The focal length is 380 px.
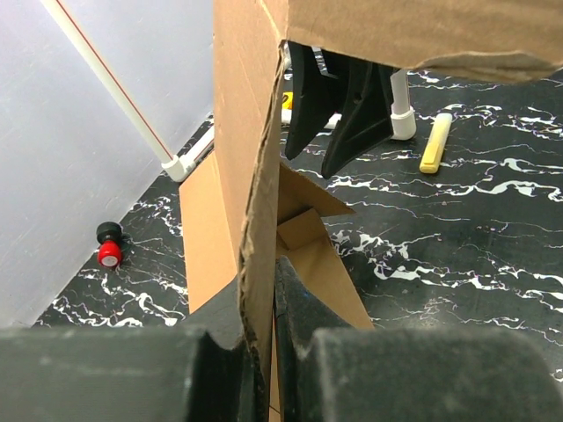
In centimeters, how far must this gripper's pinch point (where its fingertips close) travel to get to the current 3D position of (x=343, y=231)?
36.8

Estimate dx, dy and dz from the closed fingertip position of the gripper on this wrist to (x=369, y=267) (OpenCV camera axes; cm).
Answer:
(11.0, 4.9, 30.7)

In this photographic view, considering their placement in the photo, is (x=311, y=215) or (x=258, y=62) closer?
(x=258, y=62)

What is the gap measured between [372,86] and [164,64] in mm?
558

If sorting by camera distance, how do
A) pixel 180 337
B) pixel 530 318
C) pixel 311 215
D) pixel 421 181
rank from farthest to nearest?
1. pixel 421 181
2. pixel 311 215
3. pixel 530 318
4. pixel 180 337

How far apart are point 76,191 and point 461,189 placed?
59.7 cm

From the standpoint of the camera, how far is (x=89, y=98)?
0.64m

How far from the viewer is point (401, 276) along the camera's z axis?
1.424 ft

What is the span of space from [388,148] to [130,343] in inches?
23.16

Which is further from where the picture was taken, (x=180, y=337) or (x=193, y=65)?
(x=193, y=65)

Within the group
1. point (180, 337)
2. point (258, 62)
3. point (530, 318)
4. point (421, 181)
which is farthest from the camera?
point (421, 181)

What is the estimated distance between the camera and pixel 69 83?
0.61m

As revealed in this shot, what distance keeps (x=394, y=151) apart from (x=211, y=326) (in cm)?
54.1

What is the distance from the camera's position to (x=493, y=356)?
3.2 cm

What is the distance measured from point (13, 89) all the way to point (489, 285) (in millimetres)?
679

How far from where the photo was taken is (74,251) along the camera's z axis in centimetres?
64.5

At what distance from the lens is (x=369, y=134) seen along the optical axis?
0.36 metres

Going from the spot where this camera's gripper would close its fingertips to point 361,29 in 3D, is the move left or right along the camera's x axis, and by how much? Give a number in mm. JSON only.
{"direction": "right", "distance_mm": 20}

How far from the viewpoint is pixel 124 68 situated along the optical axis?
2.252 ft

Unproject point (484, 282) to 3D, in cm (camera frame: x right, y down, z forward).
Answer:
(21.2, 7.5, 39.8)

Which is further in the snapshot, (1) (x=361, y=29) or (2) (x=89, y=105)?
(2) (x=89, y=105)

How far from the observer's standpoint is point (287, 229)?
444 mm

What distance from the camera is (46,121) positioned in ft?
1.93

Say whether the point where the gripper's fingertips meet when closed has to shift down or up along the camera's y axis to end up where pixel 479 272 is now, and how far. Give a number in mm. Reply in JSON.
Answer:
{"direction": "down", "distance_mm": 47}

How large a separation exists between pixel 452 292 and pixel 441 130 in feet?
0.84

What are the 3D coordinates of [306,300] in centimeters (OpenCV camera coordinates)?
(0.6, 2.2, 9.4)

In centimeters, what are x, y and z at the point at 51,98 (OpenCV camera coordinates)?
(-36.3, -17.7, 59.2)
